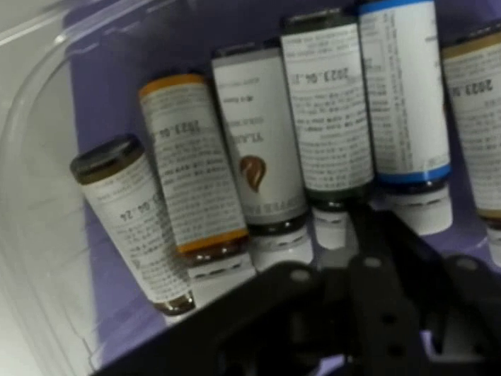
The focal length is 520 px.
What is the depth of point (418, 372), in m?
0.083
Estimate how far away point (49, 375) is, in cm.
23.4
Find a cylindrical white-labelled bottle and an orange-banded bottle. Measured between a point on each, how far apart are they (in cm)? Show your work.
Cylindrical white-labelled bottle: pixel (485, 63), depth ≈ 15.5 cm
Orange-banded bottle: pixel (177, 102), depth ≈ 16.6 cm
Gap across the image ≈ 9.5 cm
Depth gap = 16.6 - 15.5 = 1.1 cm
Total distance = √(gap across the image² + depth gap²) = √(9.5² + 1.1²) = 9.6 cm
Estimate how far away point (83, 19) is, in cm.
19.2
